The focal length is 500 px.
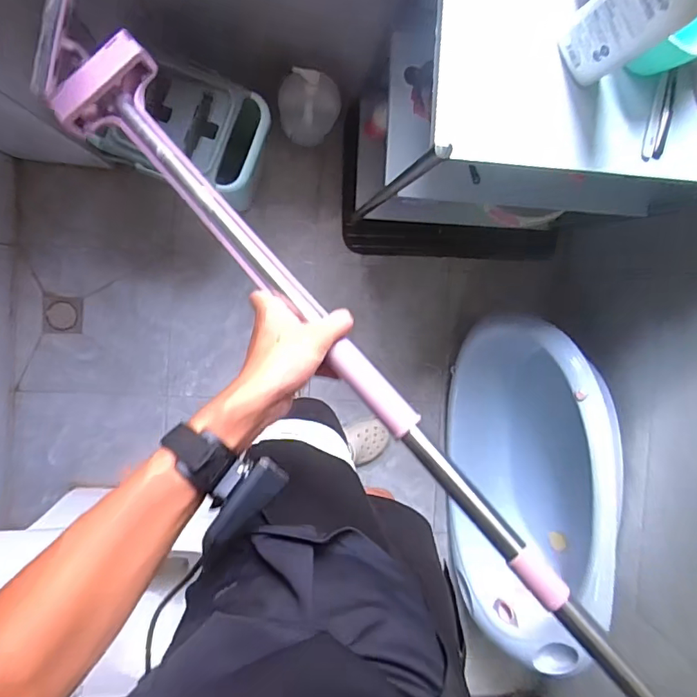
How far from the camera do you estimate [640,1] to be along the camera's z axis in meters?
0.499

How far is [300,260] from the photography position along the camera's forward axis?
1.420 meters

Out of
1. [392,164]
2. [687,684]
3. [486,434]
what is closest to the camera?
[392,164]

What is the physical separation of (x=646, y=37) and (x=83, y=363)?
4.627 feet

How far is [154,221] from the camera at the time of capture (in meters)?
1.322

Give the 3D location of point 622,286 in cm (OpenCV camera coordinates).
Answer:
(67.7, -15.8, 122.2)

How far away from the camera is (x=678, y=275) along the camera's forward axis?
1.087 metres

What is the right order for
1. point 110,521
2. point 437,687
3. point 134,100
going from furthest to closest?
point 134,100 > point 437,687 > point 110,521

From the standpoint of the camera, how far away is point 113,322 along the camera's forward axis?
1372 mm

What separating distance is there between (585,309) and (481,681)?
1.160m

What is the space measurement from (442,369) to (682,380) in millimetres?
587

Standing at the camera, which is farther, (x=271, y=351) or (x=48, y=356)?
(x=48, y=356)

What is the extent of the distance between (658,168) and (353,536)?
63.5cm

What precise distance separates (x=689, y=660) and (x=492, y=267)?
1.038 metres

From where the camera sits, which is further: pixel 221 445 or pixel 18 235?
pixel 18 235

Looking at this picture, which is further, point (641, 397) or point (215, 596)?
point (641, 397)

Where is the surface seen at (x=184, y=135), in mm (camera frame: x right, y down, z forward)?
(-317, -413, 926)

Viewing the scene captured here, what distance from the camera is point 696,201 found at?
95.5cm

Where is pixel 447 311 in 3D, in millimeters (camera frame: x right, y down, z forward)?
(294, -113, 1474)

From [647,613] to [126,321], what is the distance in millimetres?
1509

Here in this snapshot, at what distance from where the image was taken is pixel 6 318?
4.269 ft

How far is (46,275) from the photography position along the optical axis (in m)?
1.322

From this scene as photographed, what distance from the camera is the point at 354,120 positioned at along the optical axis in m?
1.314
